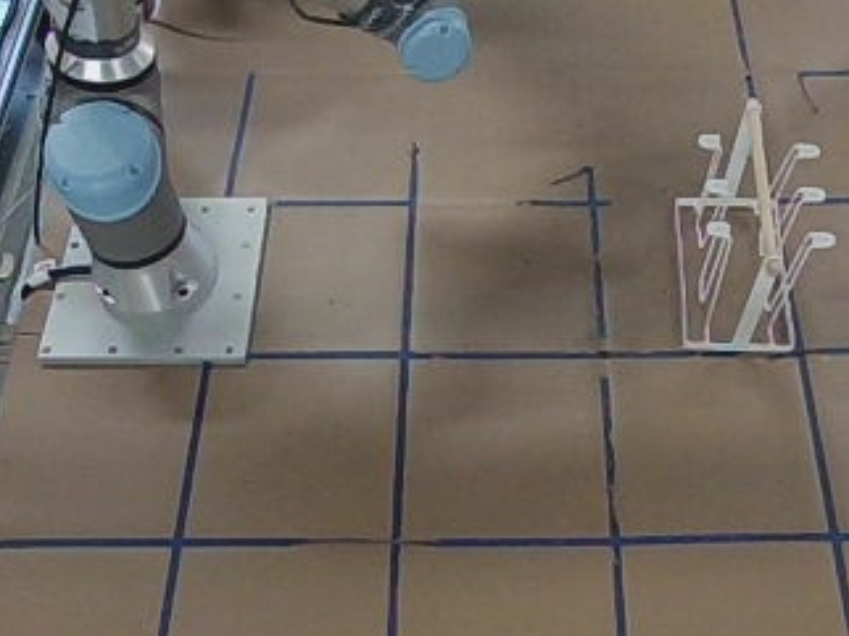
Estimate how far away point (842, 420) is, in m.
1.130
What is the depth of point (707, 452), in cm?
111.3
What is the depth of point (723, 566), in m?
1.046
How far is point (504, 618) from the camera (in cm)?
102.1
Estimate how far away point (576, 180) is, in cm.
131.5
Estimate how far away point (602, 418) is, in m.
1.137
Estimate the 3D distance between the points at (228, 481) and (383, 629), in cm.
25.2
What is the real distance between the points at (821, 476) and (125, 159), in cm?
83.2
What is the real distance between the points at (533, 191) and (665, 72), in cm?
29.9
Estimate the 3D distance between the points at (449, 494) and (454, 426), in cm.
8.8
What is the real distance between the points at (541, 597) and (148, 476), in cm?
46.6
